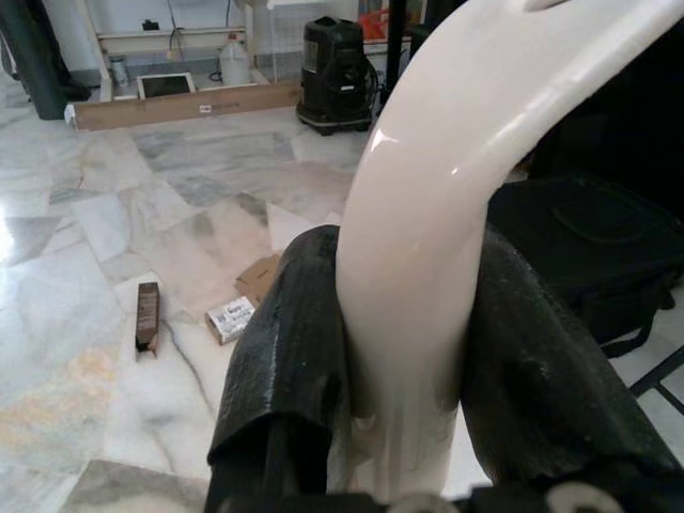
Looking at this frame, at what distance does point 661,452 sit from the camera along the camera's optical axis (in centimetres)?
7.2

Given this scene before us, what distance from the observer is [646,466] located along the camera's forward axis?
6.9 centimetres

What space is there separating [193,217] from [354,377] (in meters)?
1.332

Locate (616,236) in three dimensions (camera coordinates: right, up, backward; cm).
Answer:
(57.8, 2.6, -90.9)

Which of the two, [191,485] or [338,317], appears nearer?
[338,317]

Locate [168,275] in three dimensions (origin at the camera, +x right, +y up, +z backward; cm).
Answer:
(-44.6, -6.7, -111.3)

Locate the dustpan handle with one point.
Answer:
(428, 214)

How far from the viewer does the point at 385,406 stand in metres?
0.069

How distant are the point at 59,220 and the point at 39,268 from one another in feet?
0.738

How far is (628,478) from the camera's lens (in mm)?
70

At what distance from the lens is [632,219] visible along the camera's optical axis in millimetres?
964

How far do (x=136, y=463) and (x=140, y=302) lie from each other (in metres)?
0.353

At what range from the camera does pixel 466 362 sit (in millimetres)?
68

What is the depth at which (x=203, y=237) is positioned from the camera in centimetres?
124.1

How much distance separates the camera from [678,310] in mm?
1064

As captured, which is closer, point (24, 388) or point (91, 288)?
point (24, 388)

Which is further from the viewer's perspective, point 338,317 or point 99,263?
point 99,263
